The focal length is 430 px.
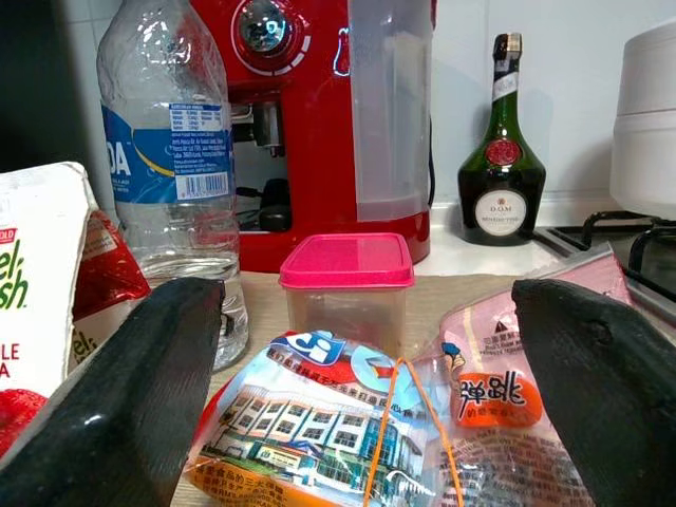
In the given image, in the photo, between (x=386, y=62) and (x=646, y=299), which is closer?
(x=646, y=299)

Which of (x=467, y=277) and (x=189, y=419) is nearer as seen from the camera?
(x=189, y=419)

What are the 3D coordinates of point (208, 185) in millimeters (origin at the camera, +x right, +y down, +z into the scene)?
(-62, -30, 213)

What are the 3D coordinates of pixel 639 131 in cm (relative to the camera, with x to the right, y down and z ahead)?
(28.9, -10.8, 39.7)

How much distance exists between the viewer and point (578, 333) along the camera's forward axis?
0.248 ft

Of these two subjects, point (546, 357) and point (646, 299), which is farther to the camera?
point (646, 299)

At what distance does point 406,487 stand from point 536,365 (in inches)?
2.07

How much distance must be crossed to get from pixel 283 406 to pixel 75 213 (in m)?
0.093

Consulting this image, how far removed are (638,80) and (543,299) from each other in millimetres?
427

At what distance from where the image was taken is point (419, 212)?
0.443 m

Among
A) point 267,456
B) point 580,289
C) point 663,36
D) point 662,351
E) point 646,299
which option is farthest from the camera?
point 663,36

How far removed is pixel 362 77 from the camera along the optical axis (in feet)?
1.270

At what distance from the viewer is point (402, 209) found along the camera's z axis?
42.1 cm

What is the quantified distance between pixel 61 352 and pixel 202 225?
0.099m

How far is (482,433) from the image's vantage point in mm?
123

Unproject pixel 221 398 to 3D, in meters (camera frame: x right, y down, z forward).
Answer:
(-0.037, 0.050, 0.139)

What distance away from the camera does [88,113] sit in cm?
63.2

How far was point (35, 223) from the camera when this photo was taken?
144mm

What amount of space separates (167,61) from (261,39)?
213 mm

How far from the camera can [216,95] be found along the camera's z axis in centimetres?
21.1

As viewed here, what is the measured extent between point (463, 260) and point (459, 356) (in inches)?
13.13

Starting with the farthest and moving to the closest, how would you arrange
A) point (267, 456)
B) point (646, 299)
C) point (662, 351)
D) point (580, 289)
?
point (646, 299), point (267, 456), point (580, 289), point (662, 351)

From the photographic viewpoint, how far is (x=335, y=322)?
0.199m
